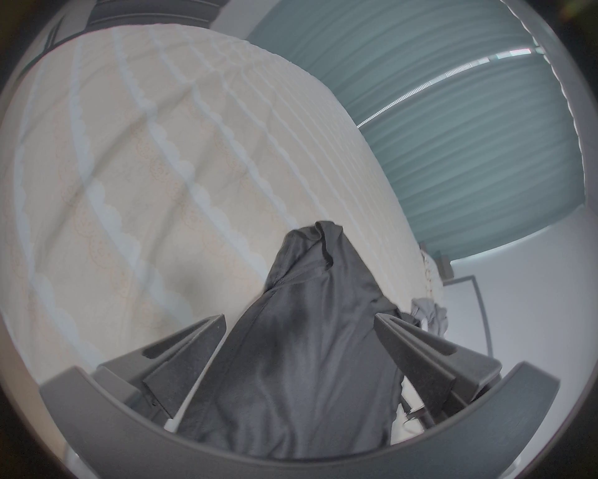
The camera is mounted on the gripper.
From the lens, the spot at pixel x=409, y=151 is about 109.9 cm away.
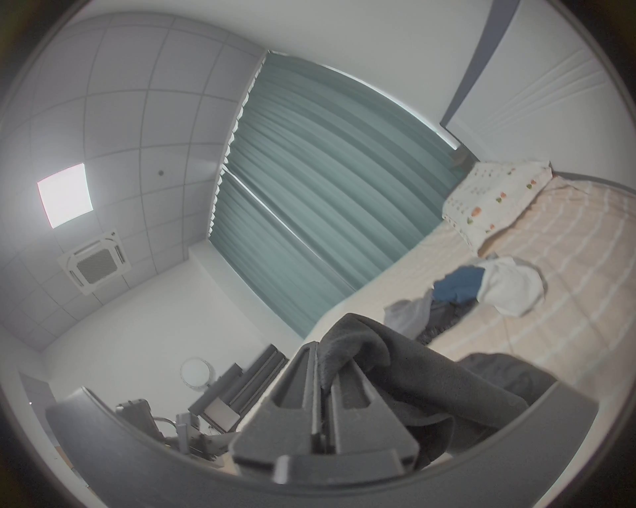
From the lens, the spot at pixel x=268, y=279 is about 270.2 cm away.
